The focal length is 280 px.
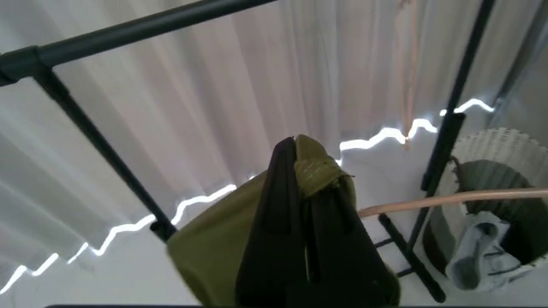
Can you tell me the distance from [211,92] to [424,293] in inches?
44.84

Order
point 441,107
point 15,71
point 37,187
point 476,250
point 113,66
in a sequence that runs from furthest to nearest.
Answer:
point 441,107 → point 37,187 → point 113,66 → point 476,250 → point 15,71

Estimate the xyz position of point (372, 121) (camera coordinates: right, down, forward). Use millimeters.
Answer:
(537, -183, 1469)

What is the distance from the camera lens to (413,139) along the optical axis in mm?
1535

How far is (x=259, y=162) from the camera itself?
4.958 feet

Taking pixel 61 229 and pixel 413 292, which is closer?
pixel 413 292

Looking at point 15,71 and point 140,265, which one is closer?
point 15,71

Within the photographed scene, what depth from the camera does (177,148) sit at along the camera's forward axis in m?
1.28

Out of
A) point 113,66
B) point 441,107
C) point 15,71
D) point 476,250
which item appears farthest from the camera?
point 441,107

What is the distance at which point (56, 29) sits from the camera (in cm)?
76.3

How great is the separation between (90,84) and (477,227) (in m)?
1.26

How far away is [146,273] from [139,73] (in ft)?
3.02

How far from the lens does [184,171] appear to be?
1393 mm

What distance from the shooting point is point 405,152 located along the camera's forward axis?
148.9 centimetres

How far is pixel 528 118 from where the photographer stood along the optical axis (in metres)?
1.38

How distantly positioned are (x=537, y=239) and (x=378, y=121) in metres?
0.79

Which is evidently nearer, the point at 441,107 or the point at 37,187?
the point at 37,187

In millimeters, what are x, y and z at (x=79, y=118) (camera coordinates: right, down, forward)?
(-278, -55, 395)

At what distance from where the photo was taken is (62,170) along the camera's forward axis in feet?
3.77

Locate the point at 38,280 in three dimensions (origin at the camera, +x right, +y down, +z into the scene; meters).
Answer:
(-1.148, 0.611, 1.351)

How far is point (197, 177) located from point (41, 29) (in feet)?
2.84

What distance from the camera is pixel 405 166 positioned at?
143.9 centimetres

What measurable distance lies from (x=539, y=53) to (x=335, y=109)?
0.97 metres
